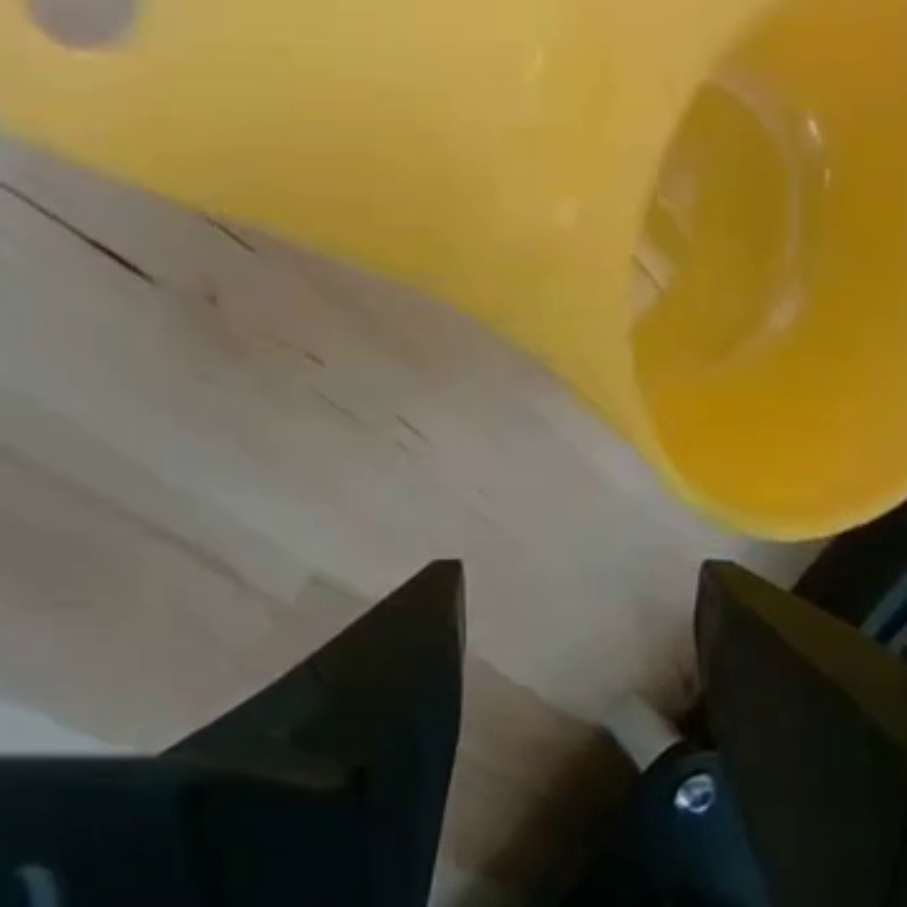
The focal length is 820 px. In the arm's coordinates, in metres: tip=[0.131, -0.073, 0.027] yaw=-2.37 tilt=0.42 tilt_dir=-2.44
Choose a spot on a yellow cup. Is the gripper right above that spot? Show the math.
Yellow cup: pixel (734, 192)
Going straight down, the gripper lands at: (465, 470)
Offset right in the picture ≈ 0.048 m
Offset up in the picture ≈ 0.047 m
Picture right, in the arm's axes = (cos(yaw), sin(yaw)) = (cos(-2.37), sin(-2.37)) = (-0.717, -0.697)
Picture up, in the arm's axes = (-sin(yaw), cos(yaw)) = (0.697, -0.717)
Move = offset right · picture right + offset up · picture up = 0.048 · (-0.717, -0.697) + 0.047 · (0.697, -0.717) = (-0.002, -0.067) m
Target = tip + move = (0.131, -0.073) + (-0.002, -0.067) = (0.129, -0.140) m
Distance to move = √((-0.002)² + (-0.067)²) = 0.067 m
Lined up (within 0.02 m)? 0.067 ≥ 0.02, so no
